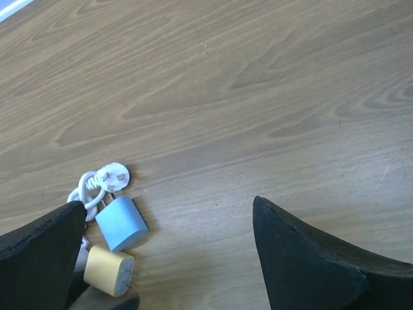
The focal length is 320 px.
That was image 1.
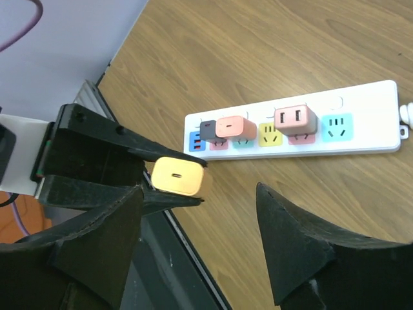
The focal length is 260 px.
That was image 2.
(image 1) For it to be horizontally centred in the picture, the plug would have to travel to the right.
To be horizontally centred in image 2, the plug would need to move left.
